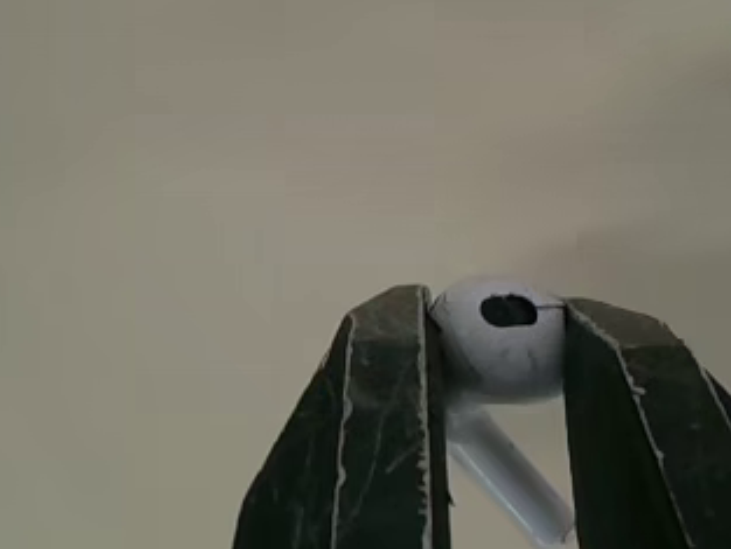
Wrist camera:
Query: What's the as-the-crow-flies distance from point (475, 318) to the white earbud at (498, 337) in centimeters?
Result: 0.3 cm
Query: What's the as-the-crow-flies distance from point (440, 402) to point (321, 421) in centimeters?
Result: 1.2 cm
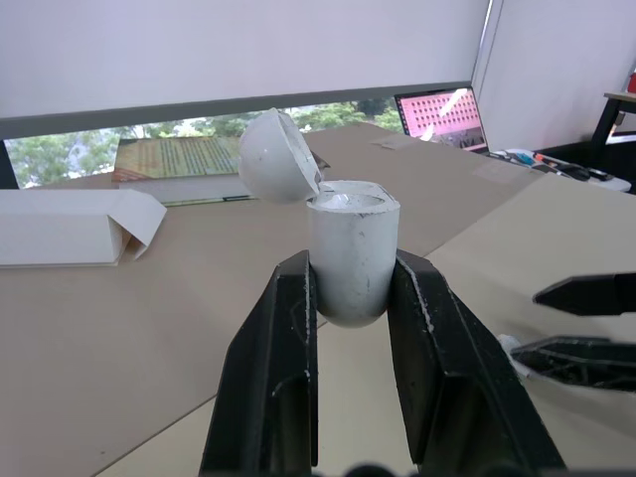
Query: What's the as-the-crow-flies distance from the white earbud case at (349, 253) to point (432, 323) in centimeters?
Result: 2.2 cm
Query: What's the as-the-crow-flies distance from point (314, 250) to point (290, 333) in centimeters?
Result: 2.4 cm
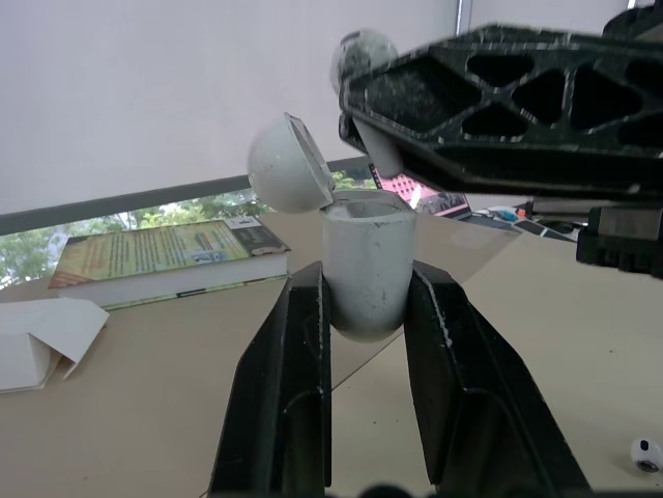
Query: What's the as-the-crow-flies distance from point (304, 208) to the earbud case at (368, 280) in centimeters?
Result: 1.9 cm
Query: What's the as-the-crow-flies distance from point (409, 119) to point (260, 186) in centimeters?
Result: 3.0 cm
